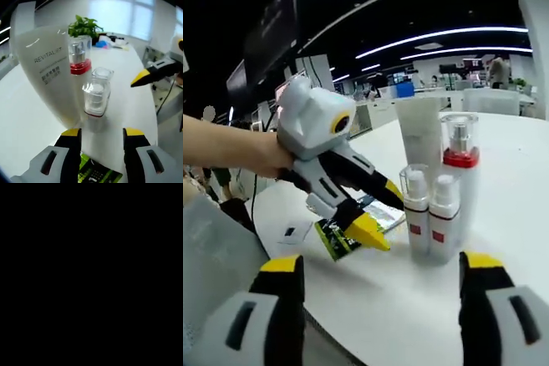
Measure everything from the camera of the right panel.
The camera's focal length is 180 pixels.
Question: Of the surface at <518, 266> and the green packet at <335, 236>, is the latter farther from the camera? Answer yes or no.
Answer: Yes.

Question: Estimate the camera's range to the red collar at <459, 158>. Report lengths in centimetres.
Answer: 15.4 centimetres.

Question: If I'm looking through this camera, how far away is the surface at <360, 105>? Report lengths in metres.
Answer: 3.413 metres.

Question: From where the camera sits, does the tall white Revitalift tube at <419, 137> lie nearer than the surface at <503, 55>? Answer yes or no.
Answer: Yes.

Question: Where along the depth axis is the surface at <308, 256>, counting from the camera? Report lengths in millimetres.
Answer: 260 millimetres.

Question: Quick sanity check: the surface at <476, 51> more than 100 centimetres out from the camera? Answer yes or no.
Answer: Yes.

